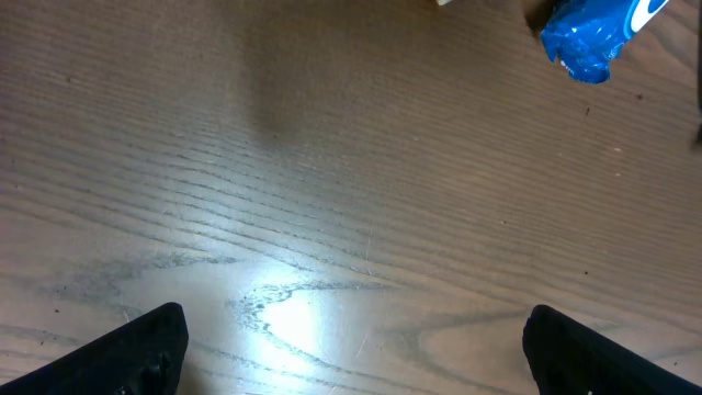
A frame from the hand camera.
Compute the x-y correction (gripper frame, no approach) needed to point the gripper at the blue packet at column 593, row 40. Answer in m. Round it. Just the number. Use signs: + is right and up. 0.13, 0.07
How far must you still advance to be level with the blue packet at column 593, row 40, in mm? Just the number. 135
